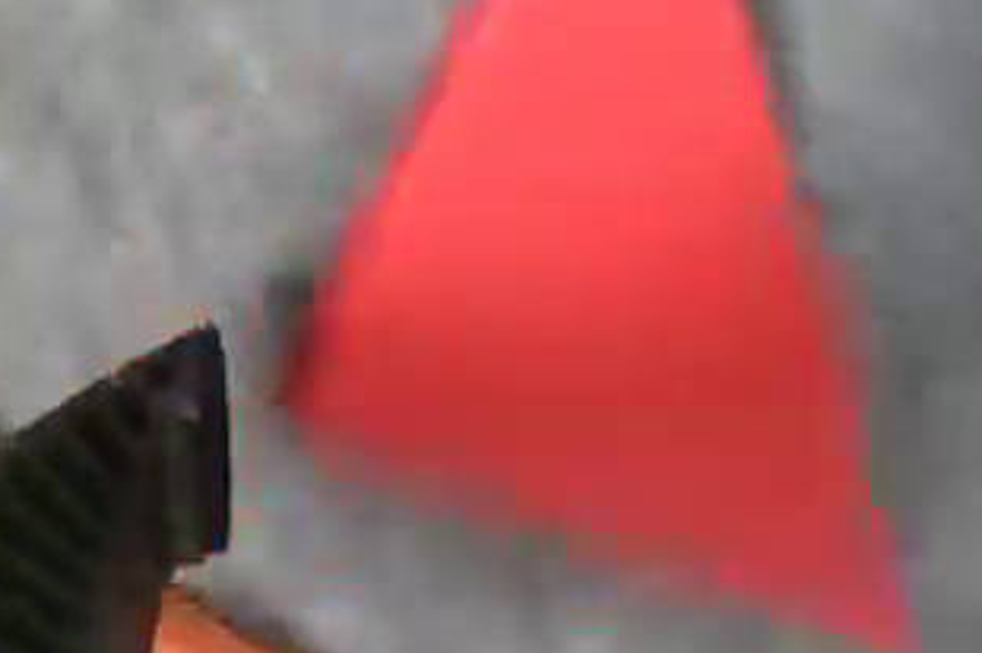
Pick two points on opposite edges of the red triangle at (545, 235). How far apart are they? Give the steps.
Real size ~ 4.6 cm
Opposite edges: (299, 306), (793, 164)
Size in pixels = sqrt((793 - 299)**2 + (306 - 164)**2) = 514 px
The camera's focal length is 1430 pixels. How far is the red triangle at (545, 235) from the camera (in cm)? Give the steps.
Distance = focal length * real size / size in pixels = 1430 * 4.6 / 514 = 12.8 cm
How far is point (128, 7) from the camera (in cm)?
12.3
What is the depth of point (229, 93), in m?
0.127
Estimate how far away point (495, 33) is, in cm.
11.7
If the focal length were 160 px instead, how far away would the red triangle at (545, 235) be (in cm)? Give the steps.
Distance = focal length * real size / size in pixels = 160 * 4.6 / 514 = 1.4 cm
